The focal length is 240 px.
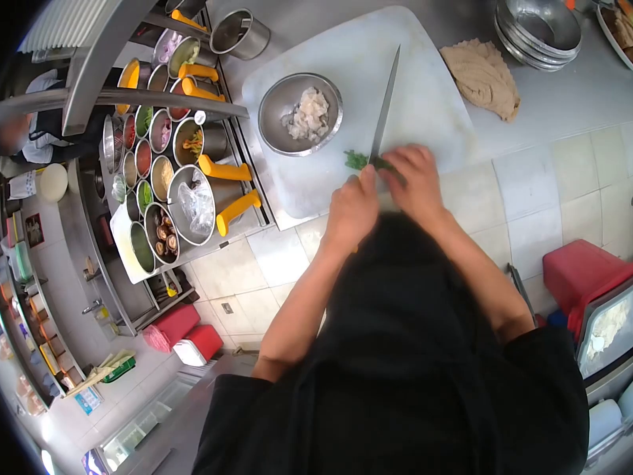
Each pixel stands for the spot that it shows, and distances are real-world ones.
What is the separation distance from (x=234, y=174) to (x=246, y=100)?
167 mm

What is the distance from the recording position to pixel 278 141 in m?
0.44

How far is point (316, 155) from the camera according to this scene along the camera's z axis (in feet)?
1.48

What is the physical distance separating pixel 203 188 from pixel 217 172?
0.275ft

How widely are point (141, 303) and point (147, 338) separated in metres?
0.41

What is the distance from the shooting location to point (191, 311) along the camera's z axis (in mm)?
2011

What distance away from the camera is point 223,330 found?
6.928ft

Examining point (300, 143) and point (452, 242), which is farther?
point (300, 143)

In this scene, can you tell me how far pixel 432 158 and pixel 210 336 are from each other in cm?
231.8

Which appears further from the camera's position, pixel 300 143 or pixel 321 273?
pixel 300 143

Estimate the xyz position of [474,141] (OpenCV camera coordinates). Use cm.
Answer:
(27.0, -16.9, 33.1)

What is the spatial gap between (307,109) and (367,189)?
18.9cm

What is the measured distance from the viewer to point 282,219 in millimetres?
552

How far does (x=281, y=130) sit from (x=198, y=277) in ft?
6.23

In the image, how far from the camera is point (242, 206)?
0.50 m

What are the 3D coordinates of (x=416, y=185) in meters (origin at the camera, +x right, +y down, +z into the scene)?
(0.153, -0.080, 0.344)

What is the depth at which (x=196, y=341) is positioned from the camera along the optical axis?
6.485 feet

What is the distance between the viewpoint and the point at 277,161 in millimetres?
480

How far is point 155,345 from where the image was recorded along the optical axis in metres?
1.67

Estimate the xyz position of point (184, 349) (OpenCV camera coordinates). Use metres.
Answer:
(-1.307, 1.072, 1.924)
